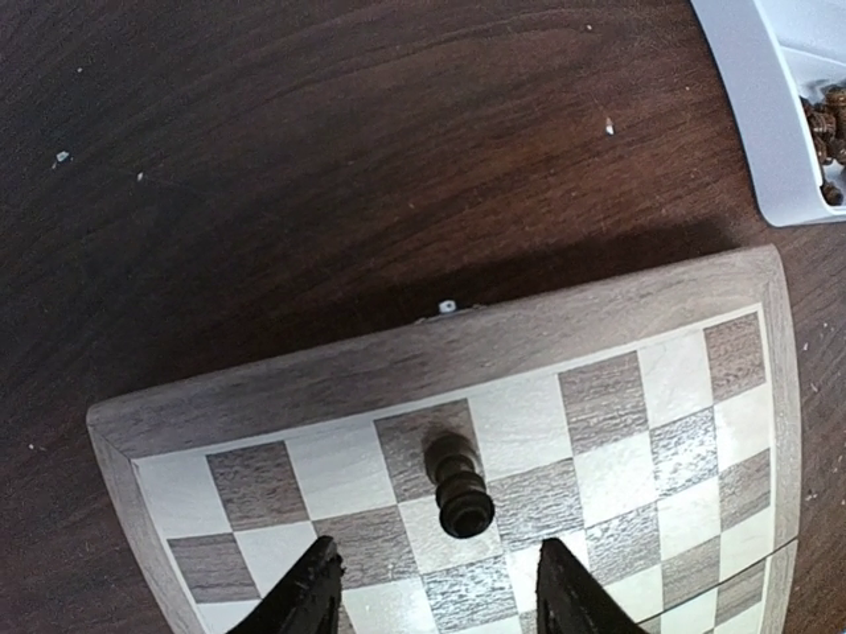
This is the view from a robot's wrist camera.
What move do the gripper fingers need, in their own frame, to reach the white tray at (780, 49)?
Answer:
right: 5.8 in; up: 5.8 in; forward: 4.1 in
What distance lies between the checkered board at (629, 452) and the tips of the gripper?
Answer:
~3.4 in
